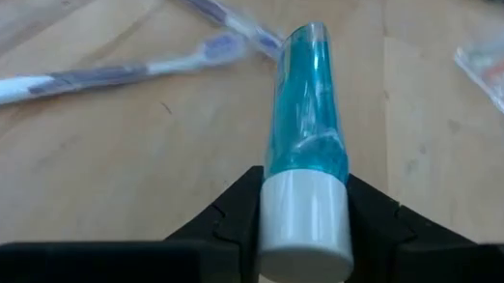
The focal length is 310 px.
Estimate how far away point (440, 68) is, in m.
0.27
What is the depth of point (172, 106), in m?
0.18
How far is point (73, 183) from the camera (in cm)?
13.6
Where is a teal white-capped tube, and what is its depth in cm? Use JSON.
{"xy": [305, 241], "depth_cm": 6.4}
